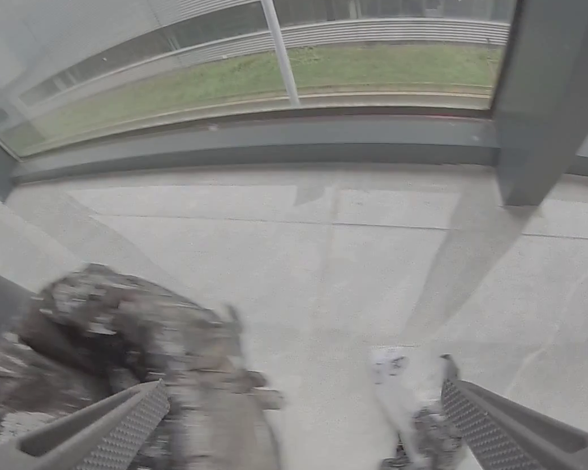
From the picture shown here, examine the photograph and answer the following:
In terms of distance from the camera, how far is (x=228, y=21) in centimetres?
39.0

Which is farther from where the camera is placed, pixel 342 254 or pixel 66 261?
pixel 66 261

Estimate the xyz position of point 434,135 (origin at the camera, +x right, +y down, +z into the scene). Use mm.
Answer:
(223, -159, 429)

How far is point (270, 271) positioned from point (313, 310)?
8.9 centimetres

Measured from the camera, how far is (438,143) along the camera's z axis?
41.8 cm

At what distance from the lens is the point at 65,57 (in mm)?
462

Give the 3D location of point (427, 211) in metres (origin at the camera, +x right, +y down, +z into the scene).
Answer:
(0.200, -0.035, 0.416)

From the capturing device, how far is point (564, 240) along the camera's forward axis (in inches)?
13.26

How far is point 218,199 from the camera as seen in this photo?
523 mm

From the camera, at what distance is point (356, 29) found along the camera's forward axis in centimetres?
36.9

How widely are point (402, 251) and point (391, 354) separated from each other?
0.505 feet

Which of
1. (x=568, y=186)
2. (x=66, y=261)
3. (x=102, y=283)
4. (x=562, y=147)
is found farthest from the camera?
(x=66, y=261)

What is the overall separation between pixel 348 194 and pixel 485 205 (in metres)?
0.215

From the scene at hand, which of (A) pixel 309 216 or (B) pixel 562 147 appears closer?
(B) pixel 562 147

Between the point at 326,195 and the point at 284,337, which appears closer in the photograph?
the point at 284,337

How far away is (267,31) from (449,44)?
27.3 centimetres

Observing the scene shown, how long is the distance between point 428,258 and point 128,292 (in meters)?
0.358

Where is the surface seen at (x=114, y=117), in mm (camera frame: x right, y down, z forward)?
(-428, -279, 607)

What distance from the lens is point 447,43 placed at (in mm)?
351

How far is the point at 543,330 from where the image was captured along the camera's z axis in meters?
0.291

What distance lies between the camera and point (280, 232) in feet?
1.499

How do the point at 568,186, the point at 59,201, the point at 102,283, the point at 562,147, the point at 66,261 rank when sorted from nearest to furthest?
1. the point at 102,283
2. the point at 562,147
3. the point at 568,186
4. the point at 66,261
5. the point at 59,201

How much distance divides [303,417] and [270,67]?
0.519 metres
